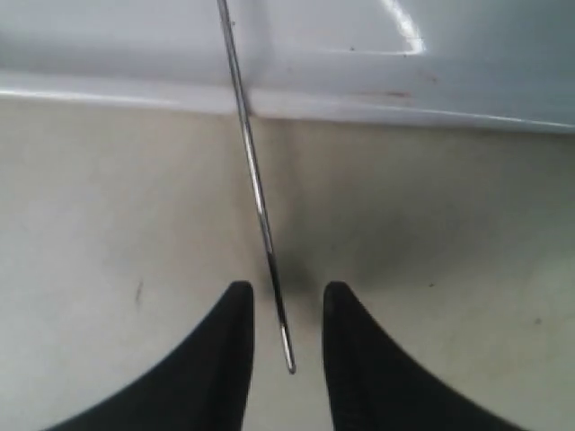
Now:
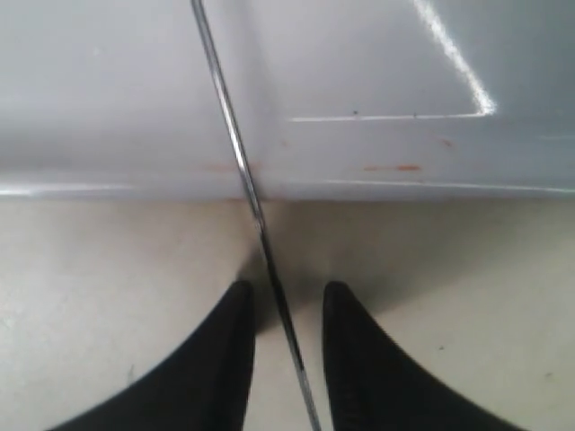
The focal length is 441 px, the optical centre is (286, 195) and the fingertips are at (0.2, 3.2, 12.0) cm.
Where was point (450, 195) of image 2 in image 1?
[436, 120]
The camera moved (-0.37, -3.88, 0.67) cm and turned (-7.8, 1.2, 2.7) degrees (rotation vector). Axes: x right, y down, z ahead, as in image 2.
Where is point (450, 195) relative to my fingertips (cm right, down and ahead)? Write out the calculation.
Same point in image 1: (436, 120)
Lens distortion: small
Without the rotation = (436, 120) rotated by (7.8, -1.2, -2.7) degrees = (425, 50)
Disparity in y = 50 - 195 = -145 px
Pixels from centre = 50 - 195 = -145 px
Depth = (focal length × move down - pixels from centre × move ahead) / disparity = (441 × (-3.88) - (-145) × 0.67) / (-145) = (-1711.08 - (-97.15)) / (-145) = -1613.93 / (-145) = 11.1 cm
Right of the camera = (x - centre x) × depth / focal length = (450 - 286) × 11.1 / 441 = 4.1 cm
Down from the camera = (y - centre y) × depth / focal length = (195 - 195) × 11.1 / 441 = 0.0 cm
From the fingertips = (right, down, depth) - fingertips = (4.1, 0.0, 11.1) - (0.2, 3.2, 12.0) = (3.9, -3.2, -0.9) cm
Between the fingers? no
